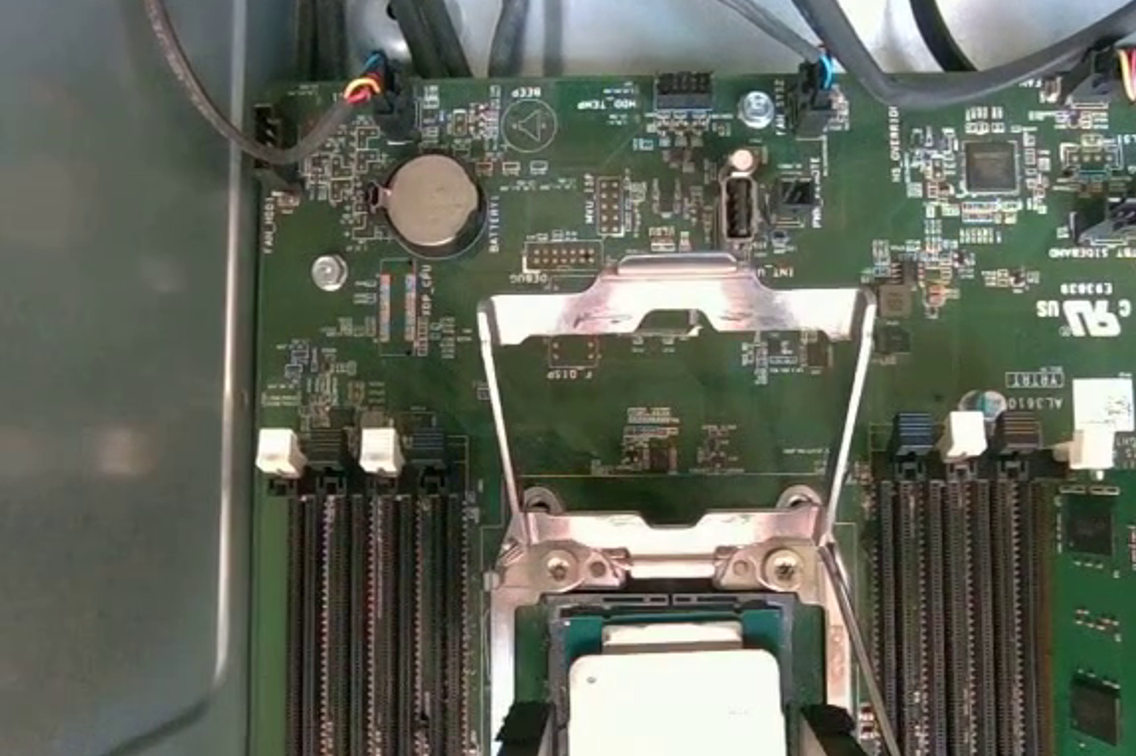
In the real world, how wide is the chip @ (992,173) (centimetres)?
Close to 1.1 cm.

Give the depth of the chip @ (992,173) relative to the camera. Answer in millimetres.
About 172 mm from the camera.

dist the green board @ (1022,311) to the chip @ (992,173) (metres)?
Straight line: 0.031 m.

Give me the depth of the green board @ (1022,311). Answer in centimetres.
Roughly 17.0 cm.

